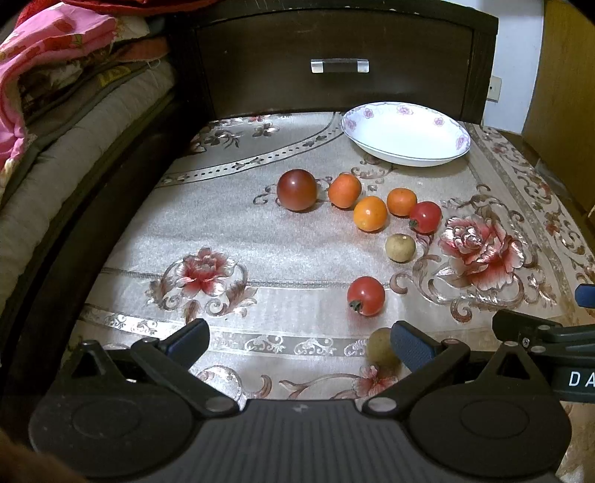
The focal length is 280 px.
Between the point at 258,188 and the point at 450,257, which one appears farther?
the point at 258,188

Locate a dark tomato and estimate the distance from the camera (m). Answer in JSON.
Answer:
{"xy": [296, 190], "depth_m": 0.257}

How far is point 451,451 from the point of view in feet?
0.125

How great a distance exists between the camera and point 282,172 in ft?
1.071

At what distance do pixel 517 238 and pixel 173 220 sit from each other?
14.77 inches

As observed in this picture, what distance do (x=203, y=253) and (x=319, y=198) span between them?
0.133 metres

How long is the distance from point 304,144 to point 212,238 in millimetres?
197

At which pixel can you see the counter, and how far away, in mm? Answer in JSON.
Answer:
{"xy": [260, 238], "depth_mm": 258}

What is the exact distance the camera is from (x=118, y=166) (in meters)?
0.277

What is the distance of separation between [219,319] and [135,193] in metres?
0.222

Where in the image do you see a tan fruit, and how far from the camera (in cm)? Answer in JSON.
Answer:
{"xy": [381, 347], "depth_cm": 16.4}

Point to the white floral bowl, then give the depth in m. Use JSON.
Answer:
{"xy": [405, 134], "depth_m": 0.355}

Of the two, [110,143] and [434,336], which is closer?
[434,336]

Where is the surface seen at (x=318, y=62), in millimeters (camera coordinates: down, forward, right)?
(-292, 340, 30)

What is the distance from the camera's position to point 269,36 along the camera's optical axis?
1.051 ft

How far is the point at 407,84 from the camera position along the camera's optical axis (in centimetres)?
36.2

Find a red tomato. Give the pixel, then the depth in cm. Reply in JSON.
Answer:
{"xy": [366, 296], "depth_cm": 18.5}

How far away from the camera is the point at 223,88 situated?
39.5cm

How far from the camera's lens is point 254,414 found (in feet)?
0.184

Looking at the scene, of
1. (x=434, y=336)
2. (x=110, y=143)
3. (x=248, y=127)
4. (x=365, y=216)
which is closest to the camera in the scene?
(x=434, y=336)

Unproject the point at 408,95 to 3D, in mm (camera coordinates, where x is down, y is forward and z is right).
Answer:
(-270, 378, 181)

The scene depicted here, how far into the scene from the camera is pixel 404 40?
30.3cm
